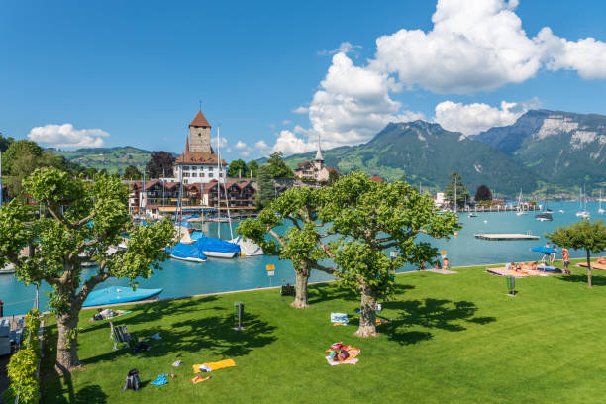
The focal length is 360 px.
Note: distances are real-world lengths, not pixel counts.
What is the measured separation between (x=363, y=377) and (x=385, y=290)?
487 centimetres

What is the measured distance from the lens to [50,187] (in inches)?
586

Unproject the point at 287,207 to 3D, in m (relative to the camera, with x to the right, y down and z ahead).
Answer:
(-1.16, 0.41, 27.30)

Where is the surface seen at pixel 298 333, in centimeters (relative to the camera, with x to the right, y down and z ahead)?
(-26, 757, 2086)

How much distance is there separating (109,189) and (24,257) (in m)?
4.37

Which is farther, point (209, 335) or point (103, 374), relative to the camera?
point (209, 335)

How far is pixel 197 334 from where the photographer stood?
20.7 metres

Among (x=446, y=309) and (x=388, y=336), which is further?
(x=446, y=309)

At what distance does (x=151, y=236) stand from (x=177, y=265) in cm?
4649

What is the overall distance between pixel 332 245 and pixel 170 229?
8.66 meters

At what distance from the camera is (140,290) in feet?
109

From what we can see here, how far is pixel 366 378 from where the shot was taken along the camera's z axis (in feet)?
49.5

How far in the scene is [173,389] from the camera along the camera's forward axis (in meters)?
14.3

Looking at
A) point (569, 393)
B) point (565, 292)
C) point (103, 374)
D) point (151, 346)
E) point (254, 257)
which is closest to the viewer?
point (569, 393)

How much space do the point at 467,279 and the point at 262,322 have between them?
70.4 ft

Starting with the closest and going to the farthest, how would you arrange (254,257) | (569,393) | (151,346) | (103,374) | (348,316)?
(569,393) < (103,374) < (151,346) < (348,316) < (254,257)

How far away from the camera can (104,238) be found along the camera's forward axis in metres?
16.9

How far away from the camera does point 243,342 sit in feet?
63.8

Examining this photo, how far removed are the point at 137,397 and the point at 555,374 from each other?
54.8 feet

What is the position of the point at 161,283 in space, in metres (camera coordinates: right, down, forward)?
(-18.85, 10.92, 48.31)

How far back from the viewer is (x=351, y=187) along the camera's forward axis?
22.5 metres

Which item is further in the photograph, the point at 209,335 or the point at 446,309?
the point at 446,309

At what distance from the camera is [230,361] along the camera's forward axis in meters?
16.7
